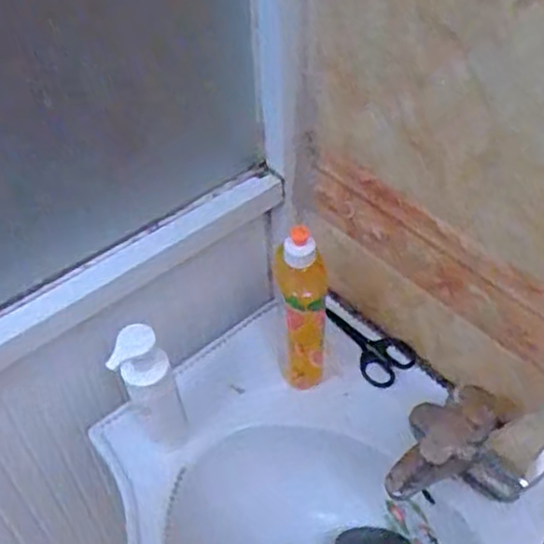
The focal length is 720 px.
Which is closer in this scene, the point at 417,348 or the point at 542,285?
the point at 542,285

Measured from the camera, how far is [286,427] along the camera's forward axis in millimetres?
753

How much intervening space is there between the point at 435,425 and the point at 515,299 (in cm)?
13.5

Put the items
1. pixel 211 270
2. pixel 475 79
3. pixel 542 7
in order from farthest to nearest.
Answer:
pixel 211 270
pixel 475 79
pixel 542 7

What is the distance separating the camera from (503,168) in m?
0.589

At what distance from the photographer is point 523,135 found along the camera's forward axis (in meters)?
0.559

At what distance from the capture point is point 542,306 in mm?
618

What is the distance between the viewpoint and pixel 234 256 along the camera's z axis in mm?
769

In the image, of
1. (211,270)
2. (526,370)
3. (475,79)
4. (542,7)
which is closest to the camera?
(542,7)

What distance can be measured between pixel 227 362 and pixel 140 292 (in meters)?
0.148

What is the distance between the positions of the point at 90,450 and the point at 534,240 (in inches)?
19.22

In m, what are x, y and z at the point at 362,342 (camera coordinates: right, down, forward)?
(0.102, 0.080, 0.801)

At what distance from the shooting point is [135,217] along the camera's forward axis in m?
0.702

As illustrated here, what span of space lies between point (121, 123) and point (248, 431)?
33.5 cm

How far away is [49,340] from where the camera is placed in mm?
670

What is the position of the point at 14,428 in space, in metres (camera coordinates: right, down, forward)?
(-0.248, 0.152, 0.694)

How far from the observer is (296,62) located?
75.4 cm

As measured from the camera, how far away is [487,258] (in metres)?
0.636

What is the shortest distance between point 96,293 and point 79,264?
0.030 m

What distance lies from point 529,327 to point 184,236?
339mm

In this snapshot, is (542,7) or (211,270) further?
(211,270)

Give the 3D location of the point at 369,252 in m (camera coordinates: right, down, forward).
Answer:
(0.108, -0.021, 0.785)

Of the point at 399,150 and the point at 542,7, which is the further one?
the point at 399,150
